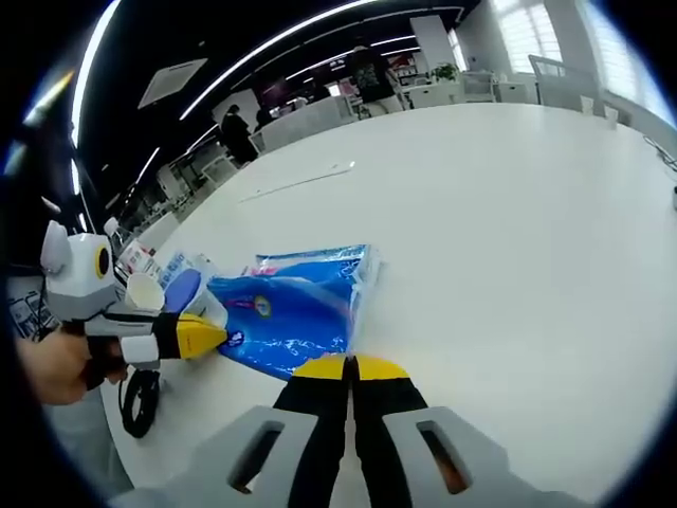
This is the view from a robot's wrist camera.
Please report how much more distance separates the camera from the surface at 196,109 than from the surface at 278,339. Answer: Looks like 345.5 cm.
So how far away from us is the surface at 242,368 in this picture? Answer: Approximately 14.3 cm.
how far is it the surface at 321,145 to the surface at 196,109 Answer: About 577.6 cm.
